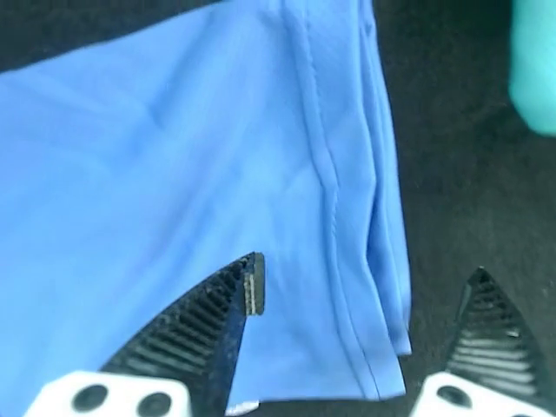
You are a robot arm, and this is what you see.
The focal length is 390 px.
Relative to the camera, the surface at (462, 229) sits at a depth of 16.6 cm.
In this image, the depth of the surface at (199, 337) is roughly 9.3 cm.
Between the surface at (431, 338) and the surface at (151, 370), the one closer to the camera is the surface at (151, 370).
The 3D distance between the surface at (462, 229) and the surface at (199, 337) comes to 12.2 cm.
